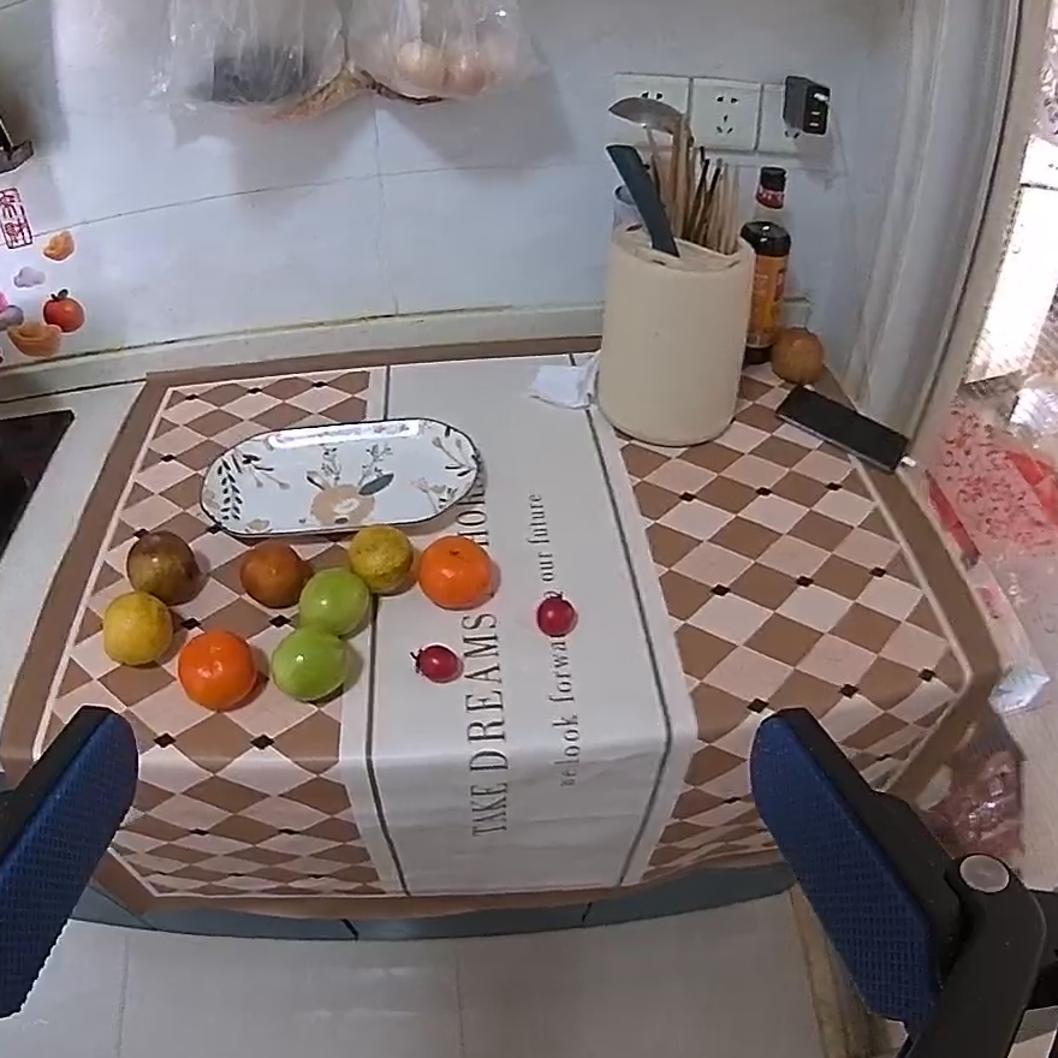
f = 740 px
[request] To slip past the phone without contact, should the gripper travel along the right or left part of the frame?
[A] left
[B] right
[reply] [A] left
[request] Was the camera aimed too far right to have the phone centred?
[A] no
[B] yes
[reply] [A] no
